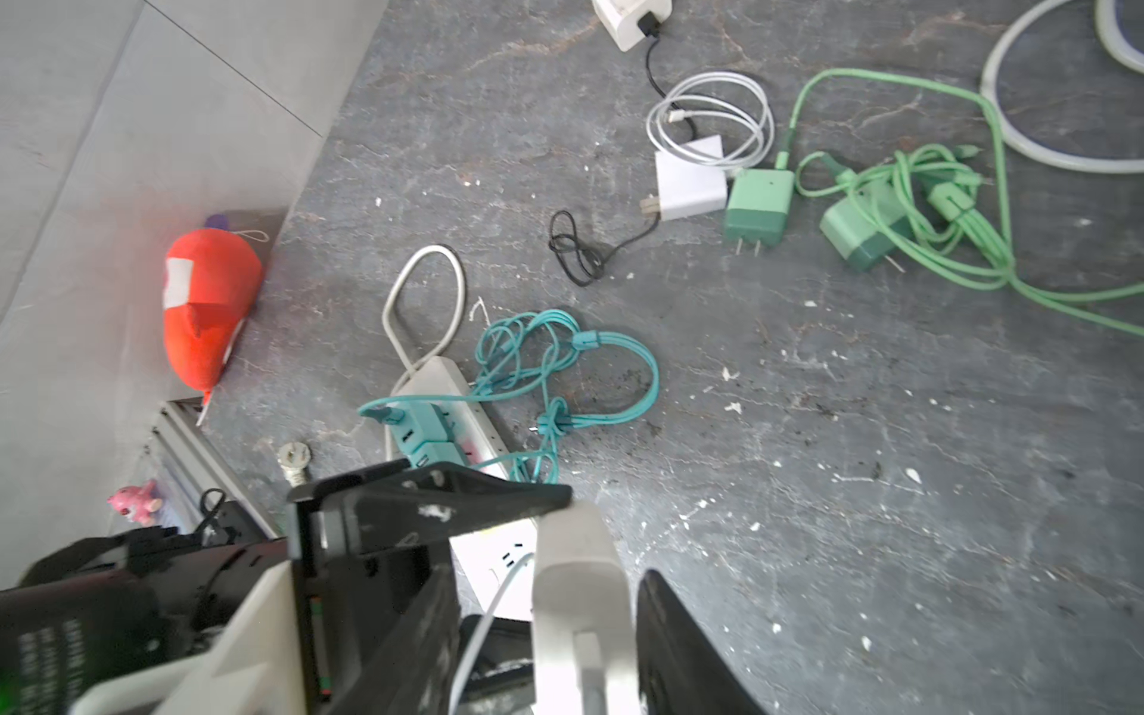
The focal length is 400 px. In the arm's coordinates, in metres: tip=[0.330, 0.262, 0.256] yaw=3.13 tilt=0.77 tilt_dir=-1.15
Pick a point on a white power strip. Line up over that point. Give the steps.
White power strip: at (490, 549)
Going straight down, the gripper lands at: (558, 574)
Offset right in the picture ≈ -0.136 m
Offset up in the picture ≈ -0.046 m, after correcting for the viewing angle (in raw pixels, the point is above the landing spot)
Picture right, in the arm's axes = (cos(yaw), sin(yaw)) = (cos(3.13), sin(3.13)) = (-1.000, 0.012)
Picture up, in the arm's axes = (-sin(yaw), cos(yaw)) = (-0.012, -1.000)
Move = offset right × picture right + offset up × picture up = -0.136 × (-1.000, 0.012) + (-0.046) × (-0.012, -1.000) = (0.137, 0.044) m
Target = tip + move = (0.330, 0.262) + (0.137, 0.044) = (0.467, 0.306) m
Length of the move = √(0.137² + 0.044²) = 0.144 m
Lined up before moving (within 0.02 m)? 0.144 ≥ 0.02, so no
